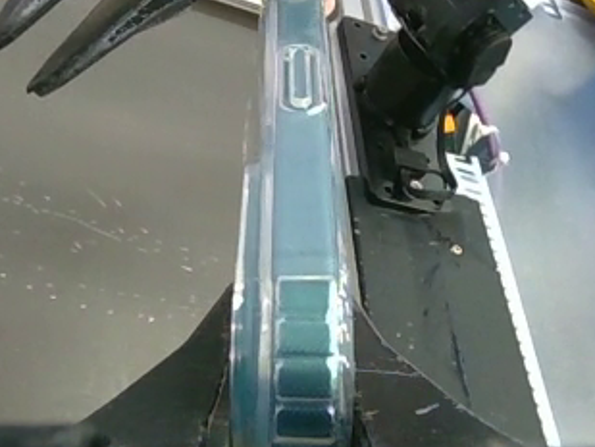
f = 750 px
<question>Would the surface at (x=330, y=301) be farther from the viewpoint than the surface at (x=447, y=280)? Answer yes or no.</question>
<answer>No.</answer>
<question>Find the distance between the surface at (x=0, y=367) and the camera.</question>
<answer>350 mm.</answer>
<question>Is the surface at (x=517, y=45) more distant from the camera than 600 mm? Answer yes or no.</question>
<answer>Yes.</answer>
<question>is the surface at (x=180, y=37) behind the surface at (x=543, y=139) depth-wise
Answer yes or no.</question>
<answer>No.</answer>
